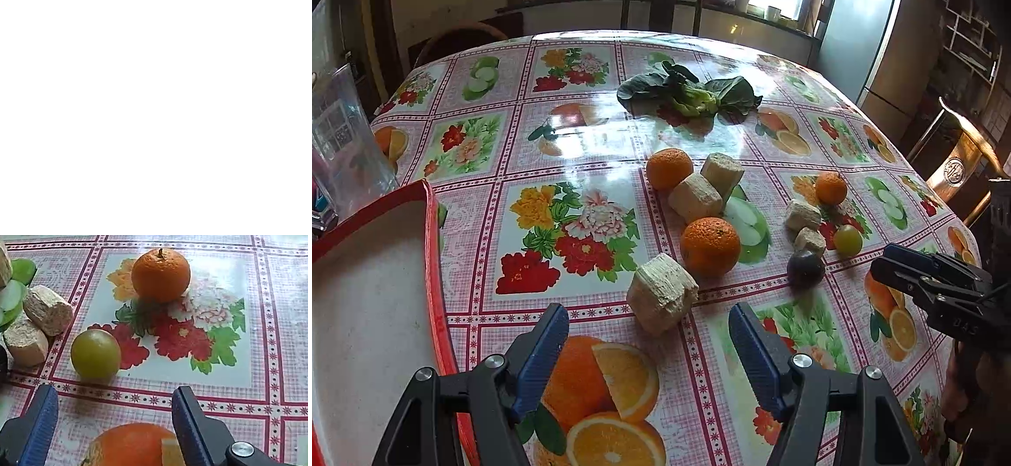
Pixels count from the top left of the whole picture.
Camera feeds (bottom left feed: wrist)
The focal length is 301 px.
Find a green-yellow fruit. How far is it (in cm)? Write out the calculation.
Pixel: (94, 355)
Edges: (91, 382), (99, 329)
Span in the image = √((99 - 91)² + (382 - 329)²) = 54 px
Real span ≈ 2.8 cm
Distance from the camera = focal length · real span / span in the image = 301 · 2.8 / 54 = 15.6 cm
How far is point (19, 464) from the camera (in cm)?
7.3
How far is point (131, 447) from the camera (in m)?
0.13
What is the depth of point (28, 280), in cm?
22.7
